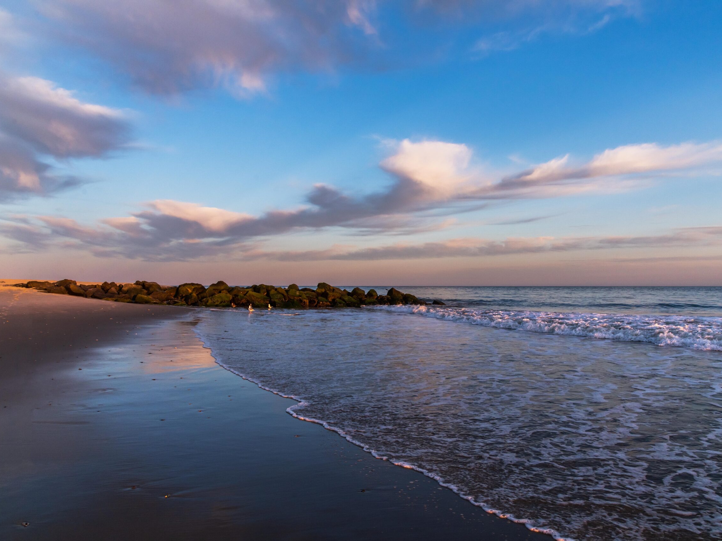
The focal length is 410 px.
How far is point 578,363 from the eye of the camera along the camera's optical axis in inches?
414

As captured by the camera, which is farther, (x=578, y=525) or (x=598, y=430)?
(x=598, y=430)

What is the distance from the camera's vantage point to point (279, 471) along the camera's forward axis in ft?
14.1

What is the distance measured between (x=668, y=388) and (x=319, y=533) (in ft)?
25.9

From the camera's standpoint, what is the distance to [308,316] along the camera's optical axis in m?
28.1

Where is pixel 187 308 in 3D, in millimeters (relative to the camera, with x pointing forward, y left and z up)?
(33138, 13639, -3083)

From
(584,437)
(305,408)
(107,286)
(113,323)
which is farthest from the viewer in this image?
(107,286)

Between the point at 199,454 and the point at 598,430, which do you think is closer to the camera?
the point at 199,454

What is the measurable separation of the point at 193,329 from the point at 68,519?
1613 cm

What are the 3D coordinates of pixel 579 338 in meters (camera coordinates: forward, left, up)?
(15.83, -8.61, -2.70)

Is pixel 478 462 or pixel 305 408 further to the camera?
pixel 305 408

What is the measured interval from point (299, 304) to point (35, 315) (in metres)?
21.3

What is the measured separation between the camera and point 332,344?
14.2 m

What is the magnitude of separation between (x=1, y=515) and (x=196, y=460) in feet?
5.20

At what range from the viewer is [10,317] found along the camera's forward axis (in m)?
17.4

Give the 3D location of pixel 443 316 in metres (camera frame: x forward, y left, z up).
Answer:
(27.62, -5.60, -3.17)

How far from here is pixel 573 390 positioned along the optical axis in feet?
25.2

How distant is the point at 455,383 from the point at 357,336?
8.49 metres

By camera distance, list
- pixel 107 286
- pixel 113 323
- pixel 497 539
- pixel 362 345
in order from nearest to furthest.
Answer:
pixel 497 539 < pixel 362 345 < pixel 113 323 < pixel 107 286

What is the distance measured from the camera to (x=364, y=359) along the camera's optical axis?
11.2m

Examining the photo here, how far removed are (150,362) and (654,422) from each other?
10523 millimetres

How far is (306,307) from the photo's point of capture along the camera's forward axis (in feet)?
124

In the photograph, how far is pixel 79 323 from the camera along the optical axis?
17.5 meters
